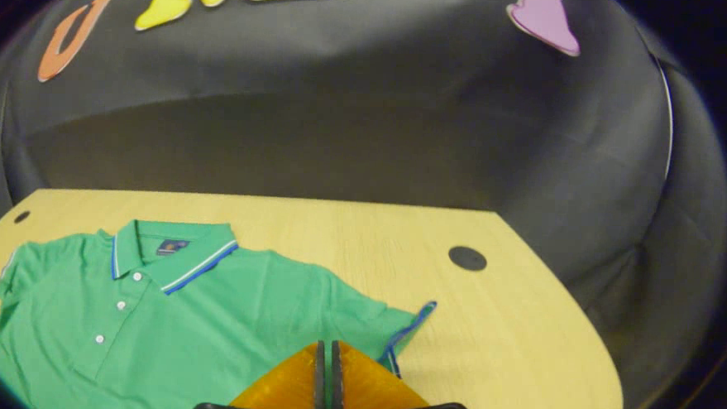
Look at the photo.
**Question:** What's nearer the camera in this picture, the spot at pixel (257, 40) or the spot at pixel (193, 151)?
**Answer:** spot at pixel (257, 40)

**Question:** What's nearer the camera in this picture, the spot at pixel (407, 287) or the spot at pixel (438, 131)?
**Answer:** spot at pixel (407, 287)

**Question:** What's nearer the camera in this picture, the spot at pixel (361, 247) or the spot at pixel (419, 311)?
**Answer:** spot at pixel (419, 311)

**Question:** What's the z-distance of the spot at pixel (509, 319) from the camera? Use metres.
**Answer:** 0.22

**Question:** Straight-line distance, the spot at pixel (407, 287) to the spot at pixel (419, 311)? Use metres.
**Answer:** 0.04

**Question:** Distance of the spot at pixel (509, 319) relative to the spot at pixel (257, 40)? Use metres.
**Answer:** 0.46

